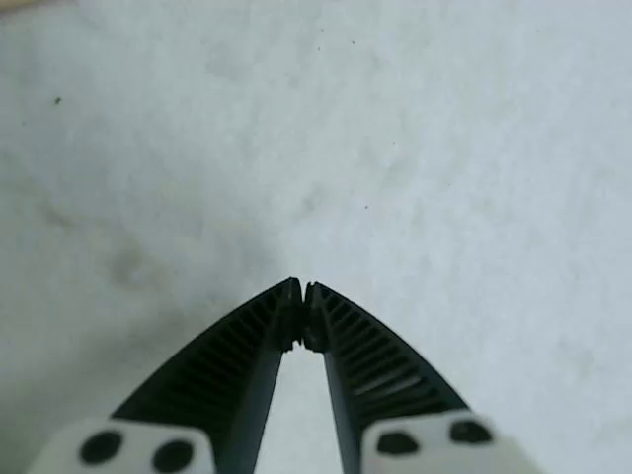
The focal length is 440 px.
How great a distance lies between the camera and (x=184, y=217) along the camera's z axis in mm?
139

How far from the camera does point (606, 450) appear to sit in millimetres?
197

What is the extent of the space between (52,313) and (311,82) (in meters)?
0.110

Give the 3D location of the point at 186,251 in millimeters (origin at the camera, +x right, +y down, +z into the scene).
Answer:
(-43, 4, 138)

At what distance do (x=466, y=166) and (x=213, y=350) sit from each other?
0.417ft

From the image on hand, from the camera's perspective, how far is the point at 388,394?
90mm

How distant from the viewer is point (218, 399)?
0.296 feet

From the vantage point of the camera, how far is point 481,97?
187 millimetres

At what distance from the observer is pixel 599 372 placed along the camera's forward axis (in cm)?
19.9

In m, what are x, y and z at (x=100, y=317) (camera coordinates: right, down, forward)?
(-0.064, 0.023, 0.129)

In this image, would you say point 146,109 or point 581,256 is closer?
point 146,109

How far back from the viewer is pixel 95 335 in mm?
128

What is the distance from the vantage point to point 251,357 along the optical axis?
10.1 centimetres

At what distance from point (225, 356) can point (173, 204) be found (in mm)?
58

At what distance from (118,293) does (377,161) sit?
0.098 m

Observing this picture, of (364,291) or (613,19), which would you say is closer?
(364,291)

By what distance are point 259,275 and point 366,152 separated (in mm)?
60

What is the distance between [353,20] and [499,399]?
6.19 inches

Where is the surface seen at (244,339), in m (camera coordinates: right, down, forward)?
(-0.019, 0.024, 0.106)

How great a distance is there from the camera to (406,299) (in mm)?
166
